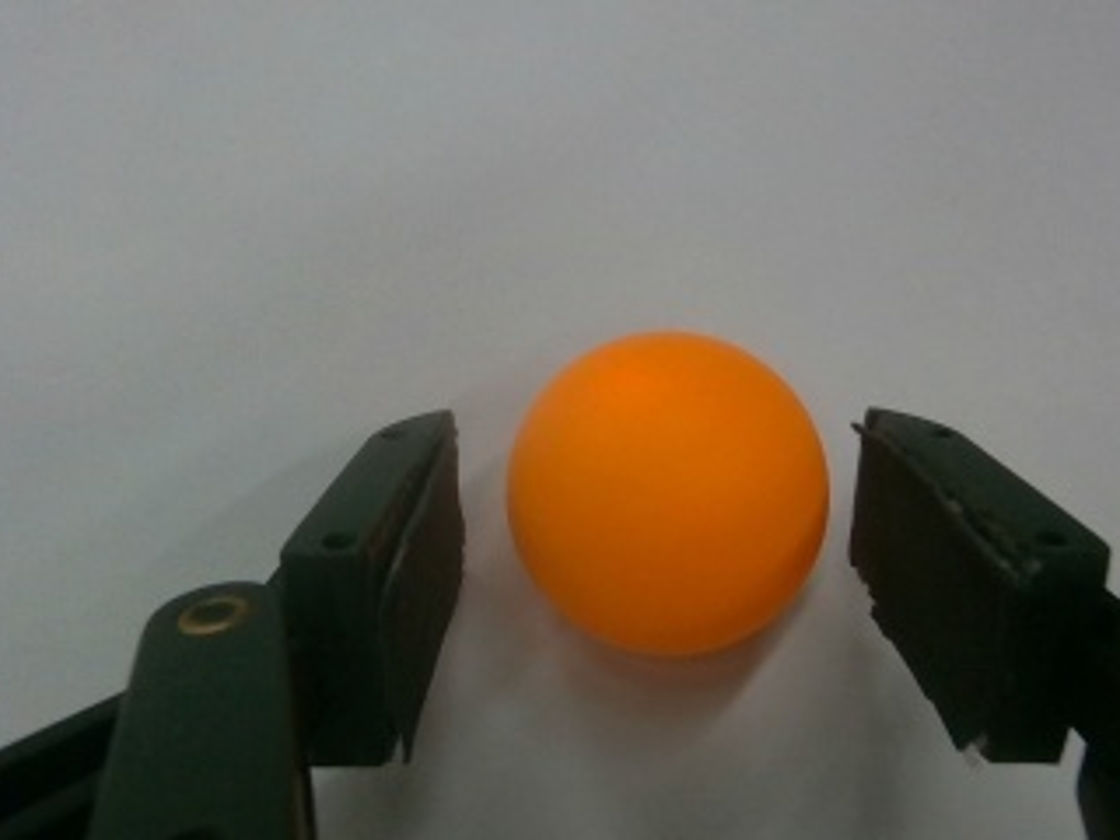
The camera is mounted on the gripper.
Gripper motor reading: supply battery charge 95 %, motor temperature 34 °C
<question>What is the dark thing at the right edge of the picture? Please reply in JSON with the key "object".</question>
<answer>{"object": "gripper finger"}</answer>
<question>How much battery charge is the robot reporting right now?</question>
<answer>The robot is reporting a battery charge of 95 %.</answer>
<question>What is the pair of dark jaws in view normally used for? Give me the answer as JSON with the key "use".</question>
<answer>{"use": "grasping and holding objects"}</answer>
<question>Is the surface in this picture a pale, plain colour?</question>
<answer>Yes, the surface is a plain pale grey or white.</answer>
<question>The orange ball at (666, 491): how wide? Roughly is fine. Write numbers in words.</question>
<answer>Four centimetres</answer>
